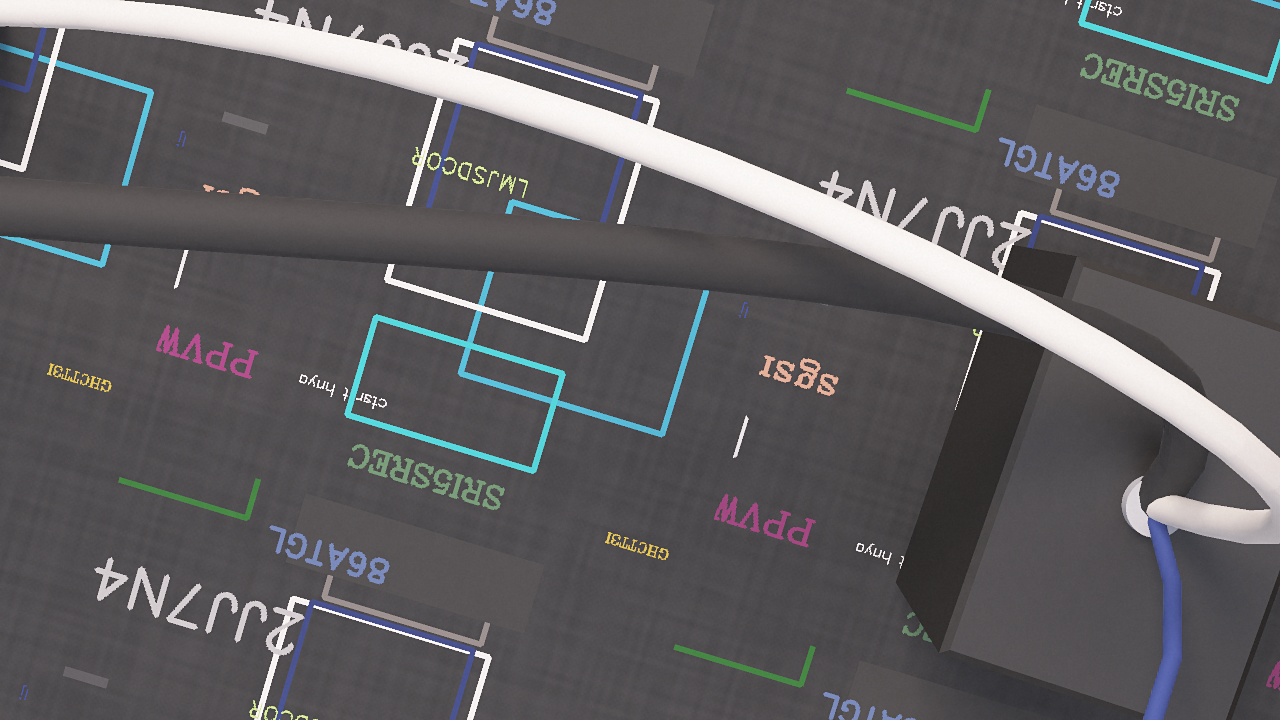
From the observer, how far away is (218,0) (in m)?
0.637

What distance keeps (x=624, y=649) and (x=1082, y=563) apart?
0.529 feet

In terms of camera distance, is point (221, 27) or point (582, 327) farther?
point (582, 327)

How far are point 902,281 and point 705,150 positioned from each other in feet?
0.181

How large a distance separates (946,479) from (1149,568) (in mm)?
86

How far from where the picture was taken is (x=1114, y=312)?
54.2 centimetres

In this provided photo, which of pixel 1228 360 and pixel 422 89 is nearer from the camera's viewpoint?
pixel 422 89

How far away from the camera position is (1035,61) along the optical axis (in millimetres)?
637

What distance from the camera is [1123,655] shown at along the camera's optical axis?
549mm

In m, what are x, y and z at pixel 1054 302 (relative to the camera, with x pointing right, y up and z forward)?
(0.089, 0.012, 0.462)

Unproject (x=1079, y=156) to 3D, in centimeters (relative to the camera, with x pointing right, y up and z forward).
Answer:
(13.0, 6.0, 64.0)

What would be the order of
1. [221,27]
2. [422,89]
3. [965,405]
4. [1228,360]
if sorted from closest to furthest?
1. [422,89]
2. [221,27]
3. [1228,360]
4. [965,405]

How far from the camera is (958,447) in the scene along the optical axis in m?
0.618

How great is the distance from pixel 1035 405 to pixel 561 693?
0.616 feet

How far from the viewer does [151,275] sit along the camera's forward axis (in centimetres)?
64.4

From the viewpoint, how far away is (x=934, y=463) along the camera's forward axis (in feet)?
2.124

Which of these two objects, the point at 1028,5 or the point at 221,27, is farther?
the point at 1028,5

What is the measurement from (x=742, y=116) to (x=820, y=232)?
238 mm

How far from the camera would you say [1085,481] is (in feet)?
1.789

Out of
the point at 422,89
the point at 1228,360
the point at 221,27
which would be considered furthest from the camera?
the point at 1228,360

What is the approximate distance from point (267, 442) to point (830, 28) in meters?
0.208

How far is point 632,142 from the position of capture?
1.373 feet

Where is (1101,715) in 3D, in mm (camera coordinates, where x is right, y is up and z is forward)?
(139, -107, 653)
